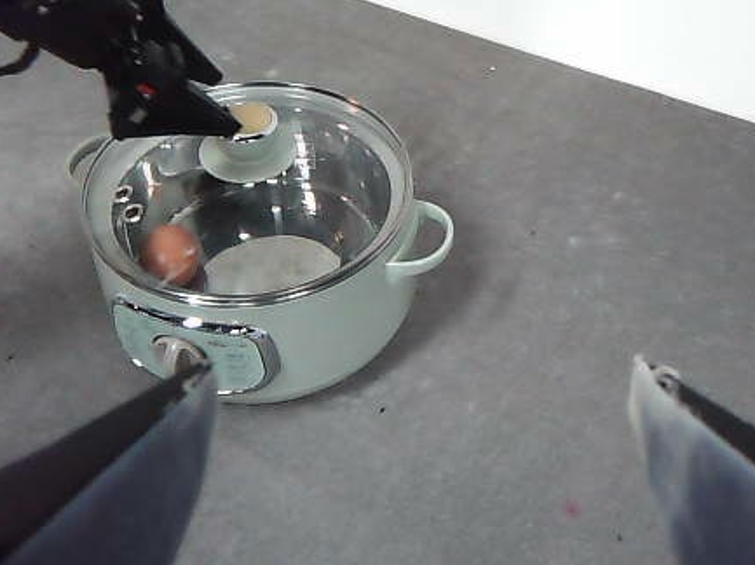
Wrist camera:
The breadth of the pot is about 228 mm.
Looking through the camera, the pot is about 676 mm away.
